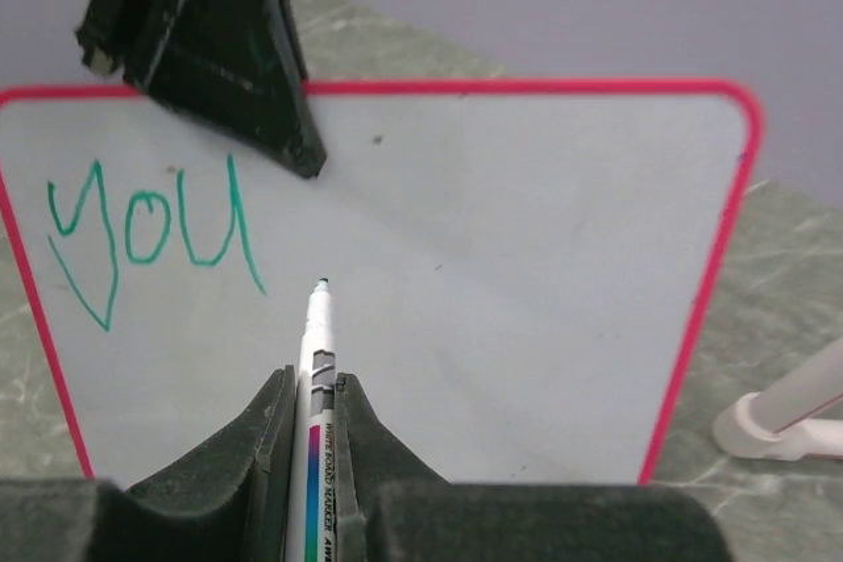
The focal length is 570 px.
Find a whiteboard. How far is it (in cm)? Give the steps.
Position in the image: (511, 217)
Endpoints: (26, 283), (713, 281)
Apparent span = √((713 − 26)² + (283 − 281)²) = 687 px
Actual span ≈ 34.6 cm
Distance from the camera = focal length × actual span ÷ apparent span = 570 × 34.6 ÷ 687 = 28.7 cm
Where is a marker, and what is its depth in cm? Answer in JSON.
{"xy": [310, 527], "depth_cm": 10.9}
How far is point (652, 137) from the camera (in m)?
0.24
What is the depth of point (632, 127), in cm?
24.1
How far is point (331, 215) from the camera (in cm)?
27.1
